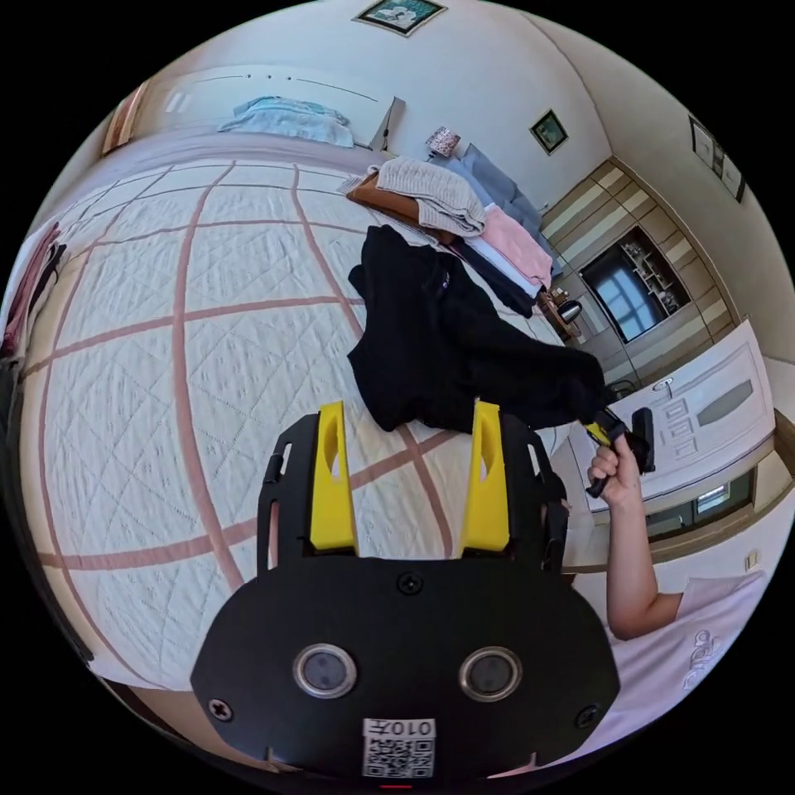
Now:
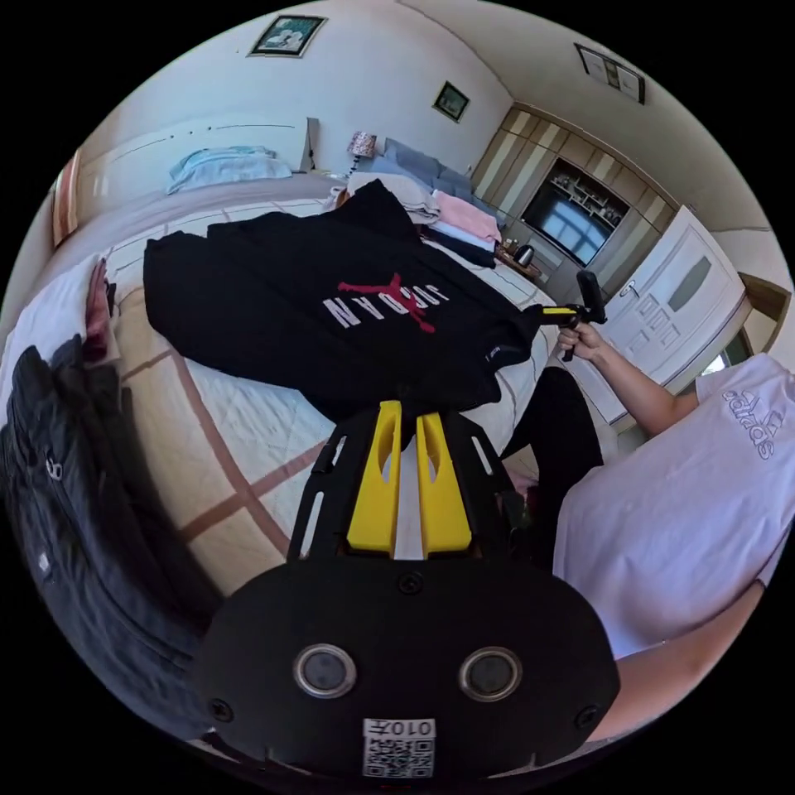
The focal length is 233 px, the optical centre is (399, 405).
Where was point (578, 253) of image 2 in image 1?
[623, 326]
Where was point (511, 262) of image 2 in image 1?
[553, 312]
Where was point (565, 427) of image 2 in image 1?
hidden
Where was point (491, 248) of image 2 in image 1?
[533, 293]
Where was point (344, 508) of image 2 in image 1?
on the gripper
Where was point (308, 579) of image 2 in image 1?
on the gripper
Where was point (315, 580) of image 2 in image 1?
on the gripper
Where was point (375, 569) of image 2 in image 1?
on the gripper
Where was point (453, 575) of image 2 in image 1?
on the gripper
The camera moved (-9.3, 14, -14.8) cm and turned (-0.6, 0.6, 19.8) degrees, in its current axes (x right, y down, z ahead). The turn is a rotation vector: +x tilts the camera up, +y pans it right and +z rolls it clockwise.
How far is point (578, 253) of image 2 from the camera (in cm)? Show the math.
Same point in image 1: (623, 326)
Lens distortion: too large to triangulate
Estimated depth ≈ 245.9 cm
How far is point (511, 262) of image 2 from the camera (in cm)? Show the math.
Same point in image 1: (553, 312)
Lens distortion: too large to triangulate
Estimated depth ≈ 191.4 cm
